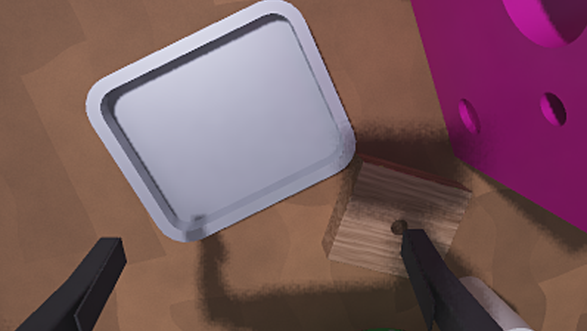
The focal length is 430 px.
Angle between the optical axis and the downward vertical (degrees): 18°
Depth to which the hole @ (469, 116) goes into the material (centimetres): 0.4 cm
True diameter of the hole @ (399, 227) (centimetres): 0.9 cm
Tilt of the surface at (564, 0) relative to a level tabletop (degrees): 37°
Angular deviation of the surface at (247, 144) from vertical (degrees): 90°
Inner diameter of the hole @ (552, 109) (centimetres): 1.2 cm
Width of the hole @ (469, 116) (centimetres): 1.8 cm
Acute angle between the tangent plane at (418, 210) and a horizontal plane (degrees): 0°
